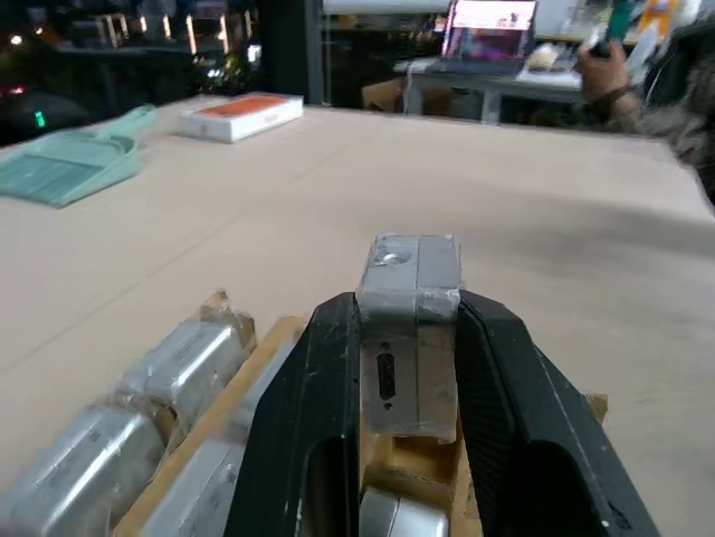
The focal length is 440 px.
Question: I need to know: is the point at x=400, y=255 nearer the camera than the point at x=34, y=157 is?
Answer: yep

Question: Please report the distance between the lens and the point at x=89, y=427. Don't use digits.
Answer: fourteen centimetres

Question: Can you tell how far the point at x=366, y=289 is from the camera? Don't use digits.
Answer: ten centimetres

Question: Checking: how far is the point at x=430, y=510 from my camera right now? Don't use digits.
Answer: twelve centimetres

